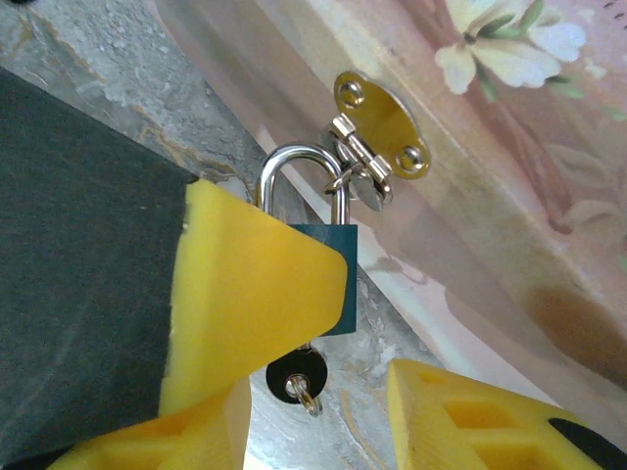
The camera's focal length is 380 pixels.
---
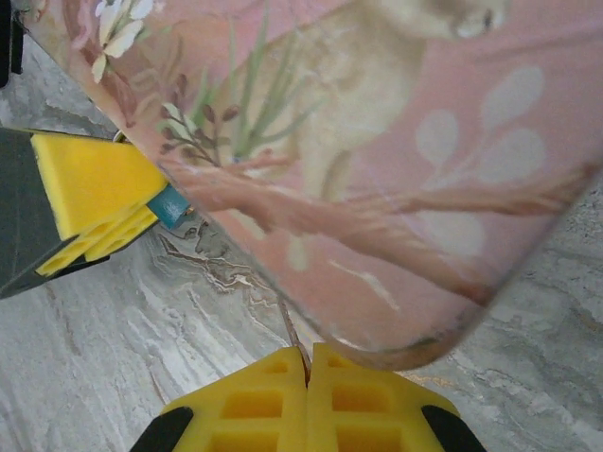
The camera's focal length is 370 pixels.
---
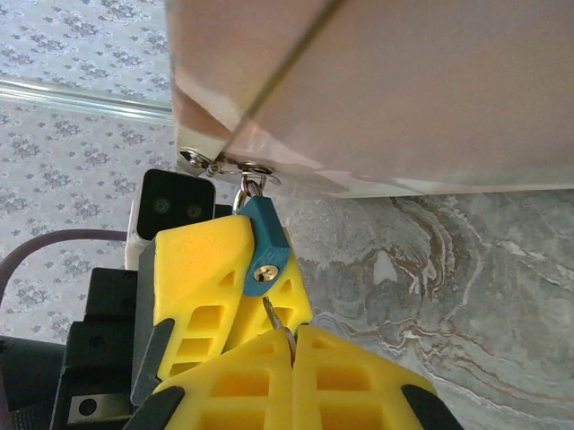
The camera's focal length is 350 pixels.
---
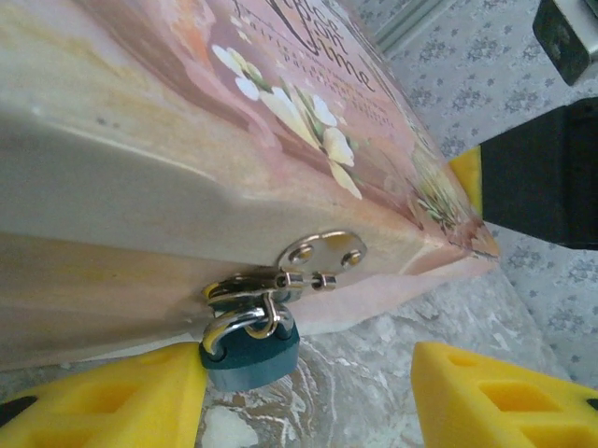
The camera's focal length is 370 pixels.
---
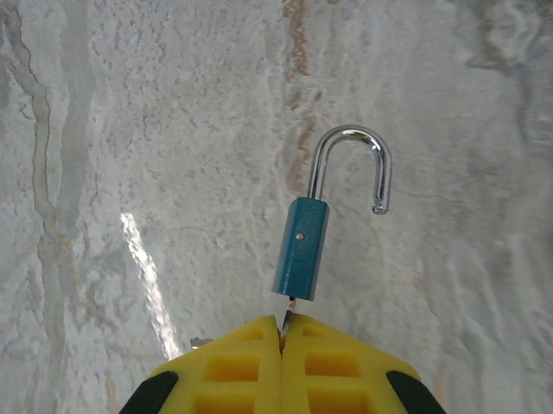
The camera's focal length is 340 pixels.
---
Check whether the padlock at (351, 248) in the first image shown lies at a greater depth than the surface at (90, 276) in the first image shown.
yes
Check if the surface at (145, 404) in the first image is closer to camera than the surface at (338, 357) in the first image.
yes
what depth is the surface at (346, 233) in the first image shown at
around 92 millimetres
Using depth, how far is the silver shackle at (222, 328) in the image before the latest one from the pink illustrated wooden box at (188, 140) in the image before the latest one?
around 48 millimetres
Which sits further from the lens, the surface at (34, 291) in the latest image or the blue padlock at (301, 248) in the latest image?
the surface at (34, 291) in the latest image
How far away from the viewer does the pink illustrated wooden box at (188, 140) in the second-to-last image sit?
around 45 millimetres
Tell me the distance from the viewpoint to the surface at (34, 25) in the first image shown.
around 190 millimetres
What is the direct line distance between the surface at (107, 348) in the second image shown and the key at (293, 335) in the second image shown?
around 145 millimetres
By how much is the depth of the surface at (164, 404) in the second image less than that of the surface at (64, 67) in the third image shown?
451 millimetres
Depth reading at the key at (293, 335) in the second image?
around 165 millimetres
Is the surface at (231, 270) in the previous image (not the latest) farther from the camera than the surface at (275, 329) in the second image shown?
no
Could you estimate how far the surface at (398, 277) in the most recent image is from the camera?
around 122 millimetres
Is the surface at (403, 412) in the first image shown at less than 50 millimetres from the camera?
no
